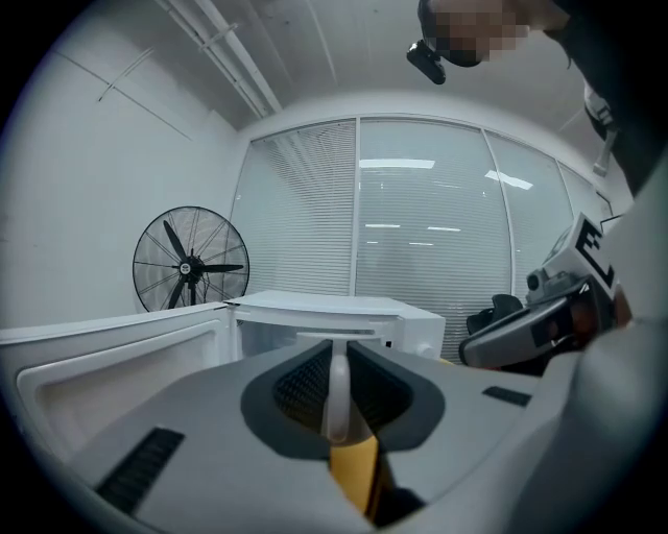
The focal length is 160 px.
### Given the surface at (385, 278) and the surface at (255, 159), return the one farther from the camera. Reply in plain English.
Seen from the camera, of the surface at (385, 278) and the surface at (255, 159) the further one is the surface at (255, 159).

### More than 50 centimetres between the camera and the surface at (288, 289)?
Yes.

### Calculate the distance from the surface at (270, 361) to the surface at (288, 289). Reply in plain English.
The segment joining the surface at (270, 361) and the surface at (288, 289) has a length of 100.5 centimetres.

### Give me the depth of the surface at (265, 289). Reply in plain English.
The depth of the surface at (265, 289) is 106.5 centimetres.

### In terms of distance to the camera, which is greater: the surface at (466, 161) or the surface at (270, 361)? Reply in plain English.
Of the surface at (466, 161) and the surface at (270, 361), the one with the larger depth is the surface at (466, 161).

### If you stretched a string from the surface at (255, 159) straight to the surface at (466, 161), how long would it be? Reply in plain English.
Taking depth into account, the surface at (255, 159) and the surface at (466, 161) are 177.0 centimetres apart.

